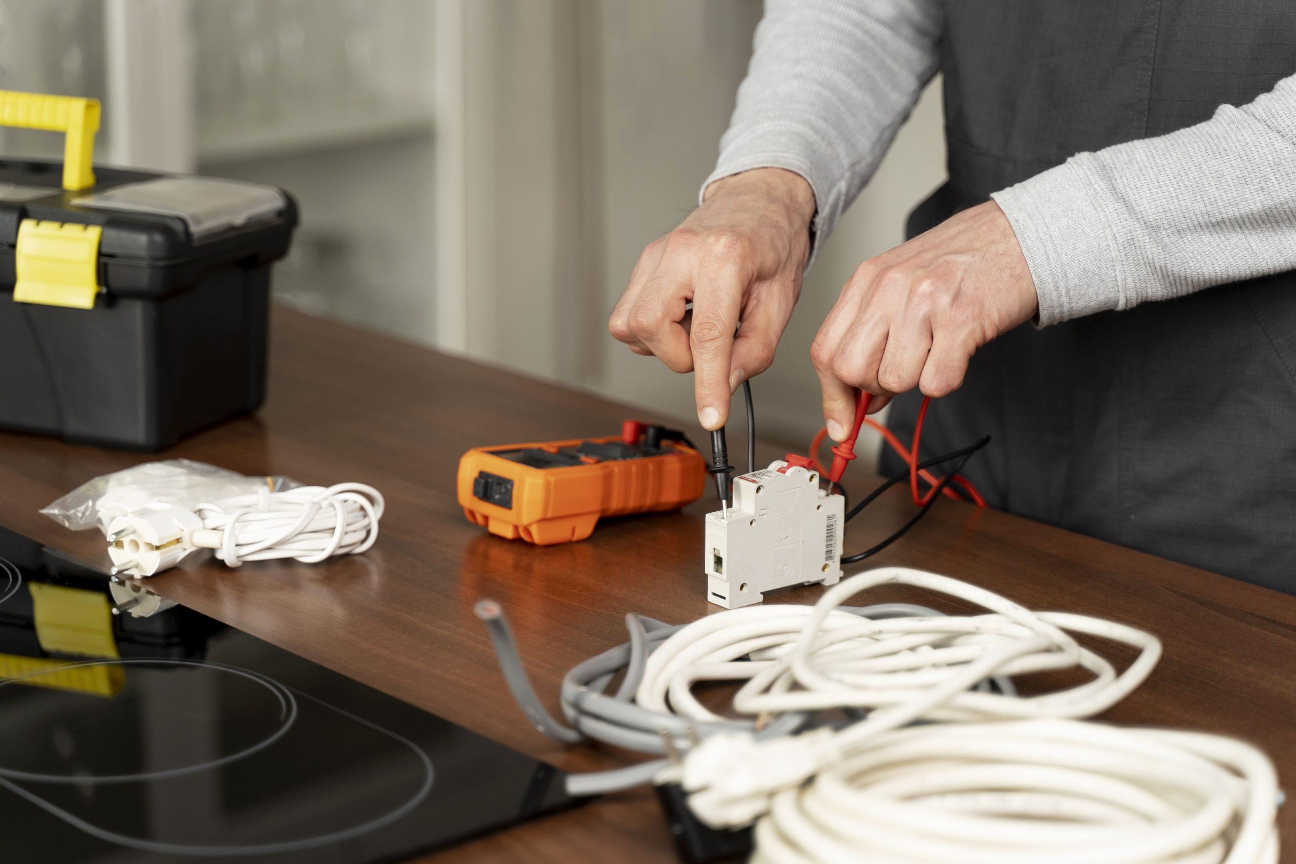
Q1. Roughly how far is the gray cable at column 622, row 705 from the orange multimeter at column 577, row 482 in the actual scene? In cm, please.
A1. 27.5 cm.

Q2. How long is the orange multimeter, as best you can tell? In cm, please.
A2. 15.5 cm.

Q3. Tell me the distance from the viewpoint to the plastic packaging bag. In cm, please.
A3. 115.3 cm.

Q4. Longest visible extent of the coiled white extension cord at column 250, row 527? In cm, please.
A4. 16.3 cm.

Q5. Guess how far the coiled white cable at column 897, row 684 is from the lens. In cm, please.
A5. 84.3 cm.

